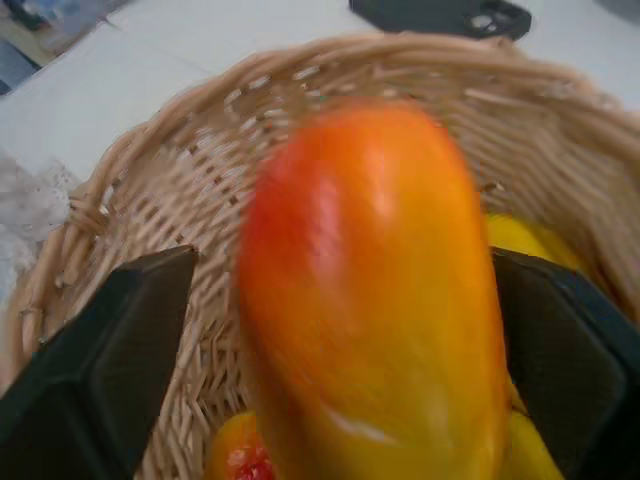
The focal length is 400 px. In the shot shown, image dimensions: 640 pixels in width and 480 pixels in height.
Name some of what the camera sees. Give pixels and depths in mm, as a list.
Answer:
- orange-red plastic mango (375, 301): 67 mm

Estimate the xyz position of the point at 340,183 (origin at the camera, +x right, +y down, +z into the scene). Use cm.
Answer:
(0.5, -1.0, 7.2)

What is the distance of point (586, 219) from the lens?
0.456 ft

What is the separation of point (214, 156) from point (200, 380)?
0.094m

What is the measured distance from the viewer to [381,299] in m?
0.067

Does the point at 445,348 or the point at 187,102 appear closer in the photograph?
the point at 445,348

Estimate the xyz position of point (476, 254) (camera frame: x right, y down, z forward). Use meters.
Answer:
(0.032, 0.003, 0.079)

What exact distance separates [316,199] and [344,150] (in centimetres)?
1.1

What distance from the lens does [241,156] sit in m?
0.167

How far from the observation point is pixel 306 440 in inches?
2.81

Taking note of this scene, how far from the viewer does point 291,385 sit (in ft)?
0.234

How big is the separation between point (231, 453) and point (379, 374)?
93 millimetres

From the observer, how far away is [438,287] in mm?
69

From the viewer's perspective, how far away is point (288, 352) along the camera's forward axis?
71 millimetres

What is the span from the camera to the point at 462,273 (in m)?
0.074

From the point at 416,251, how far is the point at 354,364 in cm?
2.3

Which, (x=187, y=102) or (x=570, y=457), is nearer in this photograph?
(x=570, y=457)
